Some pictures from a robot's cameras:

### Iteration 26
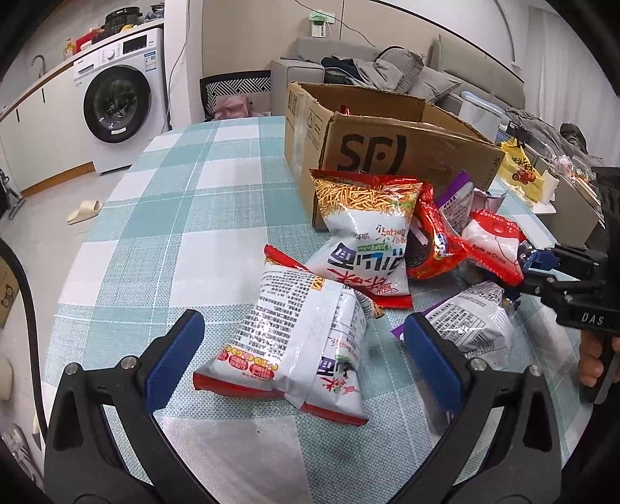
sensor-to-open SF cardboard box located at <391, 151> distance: 20.0 cm.
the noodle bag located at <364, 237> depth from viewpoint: 17.7 cm.

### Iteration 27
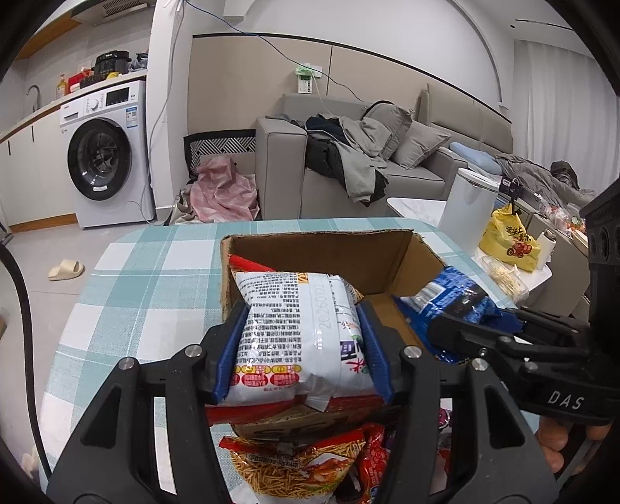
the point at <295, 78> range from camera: 211.0 cm.
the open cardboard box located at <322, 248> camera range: 29.5 cm.
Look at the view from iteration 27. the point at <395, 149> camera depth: 201.9 cm.
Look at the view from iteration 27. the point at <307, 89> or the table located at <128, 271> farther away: The point at <307, 89>.
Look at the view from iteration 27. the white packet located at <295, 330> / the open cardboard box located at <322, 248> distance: 20.8 cm.
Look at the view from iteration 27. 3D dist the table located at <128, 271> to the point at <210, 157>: 220.0 cm.
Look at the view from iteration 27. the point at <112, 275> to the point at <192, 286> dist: 18.4 cm.
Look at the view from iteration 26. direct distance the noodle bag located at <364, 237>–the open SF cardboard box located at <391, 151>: 9.0 cm.
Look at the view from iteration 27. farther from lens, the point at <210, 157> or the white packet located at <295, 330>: The point at <210, 157>.
